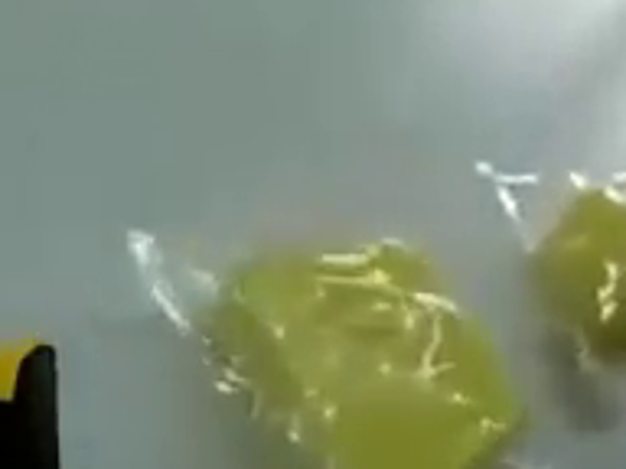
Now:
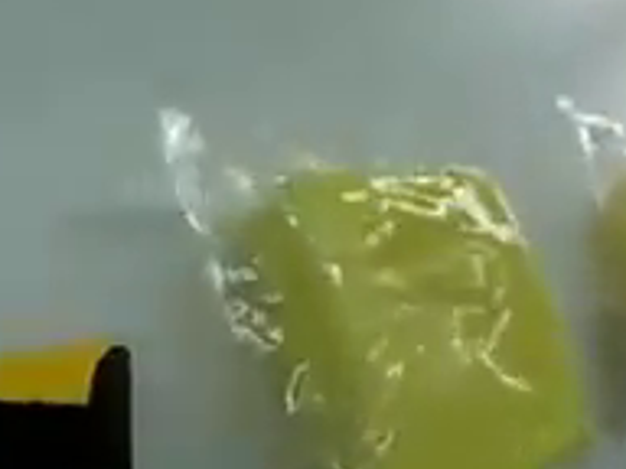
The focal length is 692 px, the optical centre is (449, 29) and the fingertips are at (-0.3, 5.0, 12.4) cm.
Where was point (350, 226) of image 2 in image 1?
[289, 294]
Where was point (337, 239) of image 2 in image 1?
[279, 305]
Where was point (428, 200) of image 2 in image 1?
[351, 266]
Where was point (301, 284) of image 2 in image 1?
[256, 342]
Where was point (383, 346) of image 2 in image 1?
[324, 381]
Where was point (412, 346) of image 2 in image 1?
[351, 378]
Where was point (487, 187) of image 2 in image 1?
[405, 248]
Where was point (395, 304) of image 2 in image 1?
[332, 347]
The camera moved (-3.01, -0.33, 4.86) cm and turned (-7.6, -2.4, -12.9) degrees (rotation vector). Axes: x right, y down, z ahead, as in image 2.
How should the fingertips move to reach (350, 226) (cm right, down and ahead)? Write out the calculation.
Match in image 1: (289, 294)
Lens distortion: too large to triangulate
Depth by eye: about 14.6 cm
Right of the camera: about -2.2 cm
Down from the camera: about 4.3 cm
From the fingertips = (right, down, depth) - fingertips = (-2.2, 4.3, 14.6) - (-0.3, 5.0, 12.4) = (-1.9, -0.7, 2.2) cm
Between the fingers? no
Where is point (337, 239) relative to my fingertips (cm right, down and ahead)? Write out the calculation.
Match in image 1: (279, 305)
Lens distortion: too large to triangulate
Depth by eye: about 14.2 cm
Right of the camera: about -2.4 cm
Down from the camera: about 4.5 cm
From the fingertips = (right, down, depth) - fingertips = (-2.4, 4.5, 14.2) - (-0.3, 5.0, 12.4) = (-2.1, -0.5, 1.8) cm
Between the fingers? no
